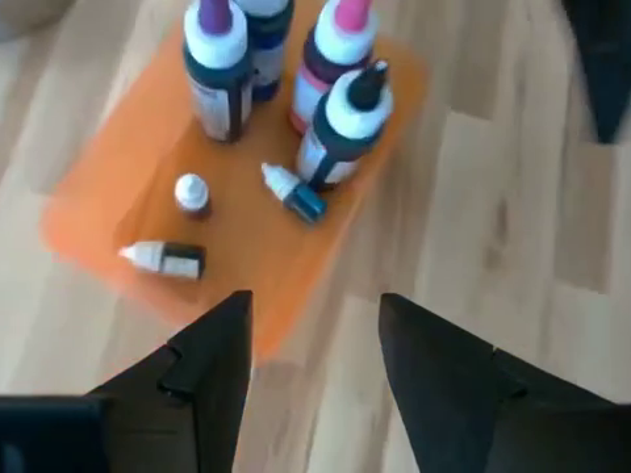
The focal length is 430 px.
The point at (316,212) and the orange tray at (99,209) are 13.9 cm apart.
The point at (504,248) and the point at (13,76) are 35.4 cm apart.
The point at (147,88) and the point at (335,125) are 16.3 cm apart.
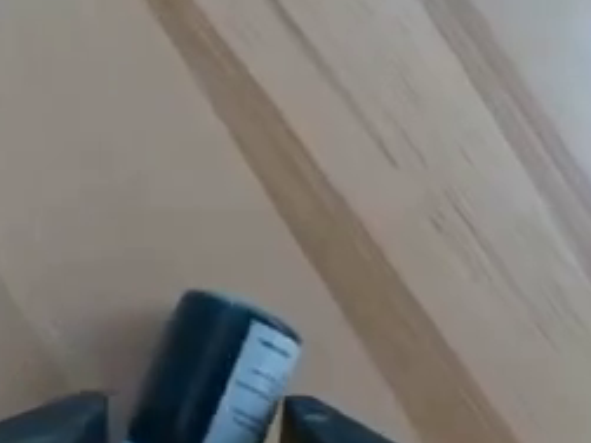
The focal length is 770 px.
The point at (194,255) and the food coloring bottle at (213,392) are 2.4 cm apart.
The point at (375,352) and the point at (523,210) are 3.5 cm apart.
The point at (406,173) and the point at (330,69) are 2.0 cm apart.
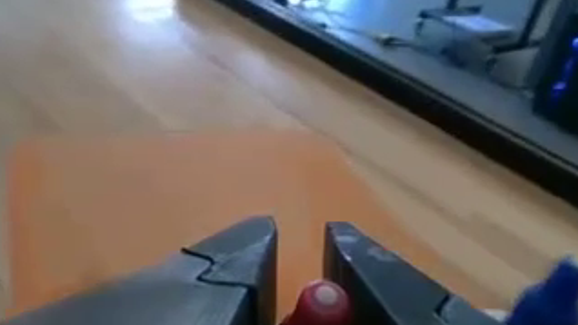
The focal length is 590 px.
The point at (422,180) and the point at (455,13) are 349.9 cm apart.
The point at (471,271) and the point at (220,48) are 28.8 cm apart.
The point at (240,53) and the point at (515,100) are 287.7 cm apart.
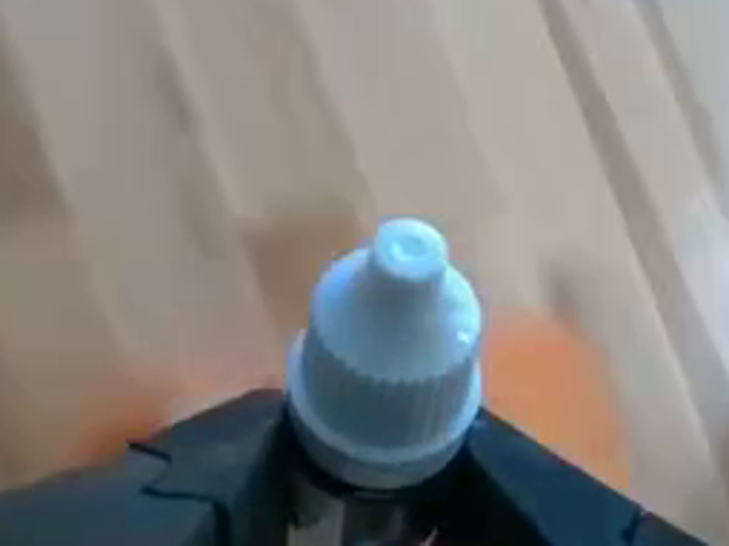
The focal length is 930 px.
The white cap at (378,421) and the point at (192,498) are 2.2 cm apart.
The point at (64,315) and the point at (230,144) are 7.0 cm apart.
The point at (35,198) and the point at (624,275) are 19.9 cm apart.
